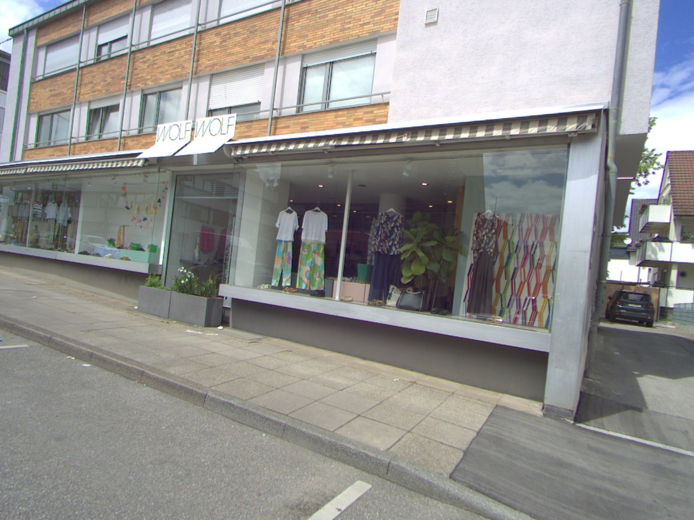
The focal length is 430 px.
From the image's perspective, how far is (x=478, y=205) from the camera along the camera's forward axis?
267 inches

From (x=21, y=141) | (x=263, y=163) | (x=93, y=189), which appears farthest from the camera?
(x=21, y=141)

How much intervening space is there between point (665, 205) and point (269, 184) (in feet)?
119

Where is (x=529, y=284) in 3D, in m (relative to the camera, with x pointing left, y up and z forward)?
(-2.61, -0.33, 6.17)

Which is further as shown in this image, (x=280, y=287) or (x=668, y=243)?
(x=668, y=243)

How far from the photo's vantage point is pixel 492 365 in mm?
5528

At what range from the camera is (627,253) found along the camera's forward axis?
40980mm

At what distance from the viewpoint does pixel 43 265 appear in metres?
11.9

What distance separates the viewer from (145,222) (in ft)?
36.4

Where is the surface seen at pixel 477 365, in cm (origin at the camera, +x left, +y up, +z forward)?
(-170, -132, 561)

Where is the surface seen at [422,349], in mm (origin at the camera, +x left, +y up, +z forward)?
(-1048, -1209, 5990)

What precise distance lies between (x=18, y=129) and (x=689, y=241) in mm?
37962

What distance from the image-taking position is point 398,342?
6.20 metres

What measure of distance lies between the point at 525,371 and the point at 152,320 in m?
6.40

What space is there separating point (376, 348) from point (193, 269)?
529cm

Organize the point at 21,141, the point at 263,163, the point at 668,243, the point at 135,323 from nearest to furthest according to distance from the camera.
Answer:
the point at 135,323 < the point at 263,163 < the point at 21,141 < the point at 668,243

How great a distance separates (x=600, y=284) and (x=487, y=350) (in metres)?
2.55

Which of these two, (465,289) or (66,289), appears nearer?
(465,289)

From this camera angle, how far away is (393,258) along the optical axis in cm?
686

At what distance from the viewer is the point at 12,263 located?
13.1 meters

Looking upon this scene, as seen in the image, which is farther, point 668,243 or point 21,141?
point 668,243

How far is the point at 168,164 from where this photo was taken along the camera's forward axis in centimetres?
872

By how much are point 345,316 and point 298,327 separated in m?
1.15
